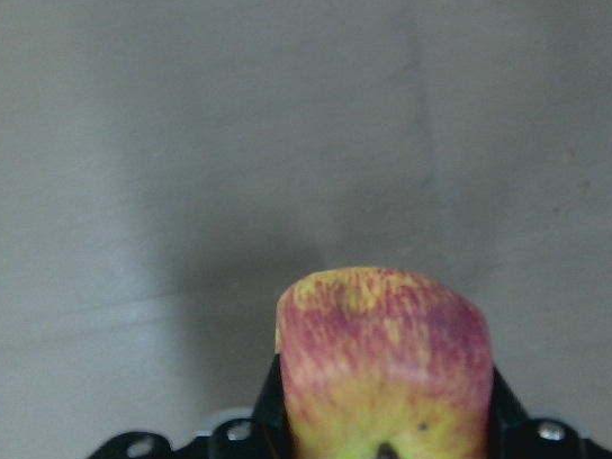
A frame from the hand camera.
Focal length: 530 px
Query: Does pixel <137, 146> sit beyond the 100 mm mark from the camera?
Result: Yep
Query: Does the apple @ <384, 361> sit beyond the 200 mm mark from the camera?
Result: Nope
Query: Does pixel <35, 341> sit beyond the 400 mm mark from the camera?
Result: Nope
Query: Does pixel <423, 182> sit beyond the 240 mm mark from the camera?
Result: Nope
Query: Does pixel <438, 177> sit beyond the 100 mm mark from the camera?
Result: Yep
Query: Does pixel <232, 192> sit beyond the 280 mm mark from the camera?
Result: Nope
